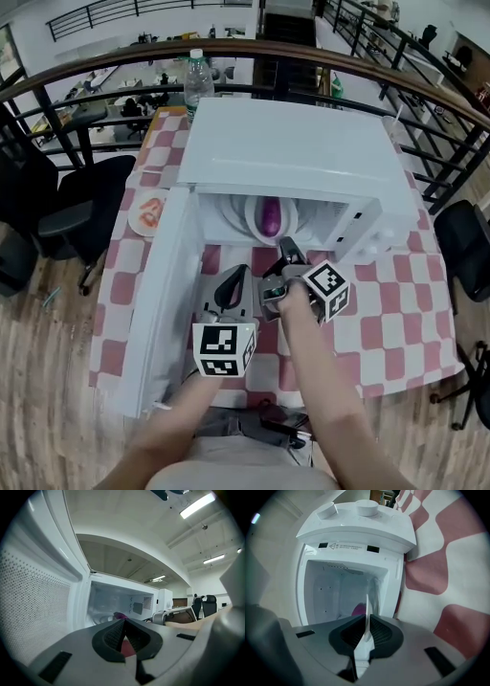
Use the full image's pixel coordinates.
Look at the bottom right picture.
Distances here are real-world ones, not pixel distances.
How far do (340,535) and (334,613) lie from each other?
1.143 feet

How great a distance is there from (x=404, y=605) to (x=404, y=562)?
98 mm

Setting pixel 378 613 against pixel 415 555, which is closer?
pixel 415 555

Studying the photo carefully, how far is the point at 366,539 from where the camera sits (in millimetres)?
82

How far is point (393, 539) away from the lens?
0.070m

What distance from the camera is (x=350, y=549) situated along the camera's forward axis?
0.298 feet

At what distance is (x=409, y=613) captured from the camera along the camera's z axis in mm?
89

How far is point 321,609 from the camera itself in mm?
187

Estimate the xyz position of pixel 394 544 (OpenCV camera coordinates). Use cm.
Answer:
(4.6, -7.3, 8.0)

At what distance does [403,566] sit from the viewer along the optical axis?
0.386 ft

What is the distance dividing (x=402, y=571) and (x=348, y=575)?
304 millimetres

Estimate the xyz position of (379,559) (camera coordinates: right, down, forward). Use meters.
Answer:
(0.020, -0.050, 0.097)

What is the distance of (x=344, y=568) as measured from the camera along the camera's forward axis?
16.4 centimetres

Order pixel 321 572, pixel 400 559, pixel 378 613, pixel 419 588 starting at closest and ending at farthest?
pixel 419 588, pixel 400 559, pixel 378 613, pixel 321 572

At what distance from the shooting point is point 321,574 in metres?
0.155

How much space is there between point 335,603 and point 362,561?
0.307 metres
